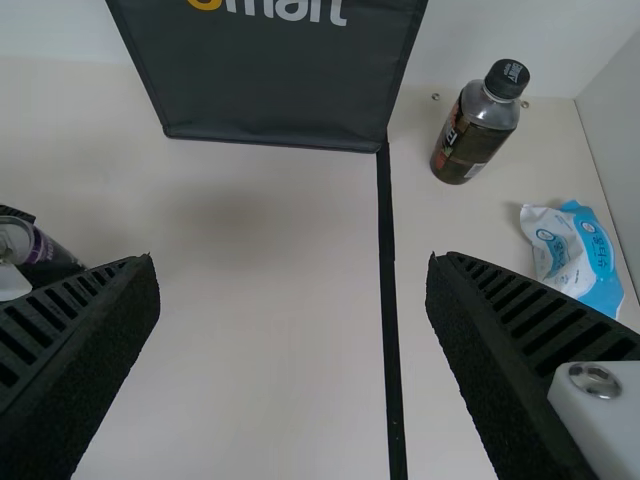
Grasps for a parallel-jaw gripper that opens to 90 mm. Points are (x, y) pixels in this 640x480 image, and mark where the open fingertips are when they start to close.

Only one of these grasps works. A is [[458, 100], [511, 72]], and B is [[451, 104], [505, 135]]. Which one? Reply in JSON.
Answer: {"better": "A", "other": "misses"}

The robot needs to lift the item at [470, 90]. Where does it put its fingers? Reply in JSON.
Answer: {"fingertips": [[458, 84], [535, 101]]}

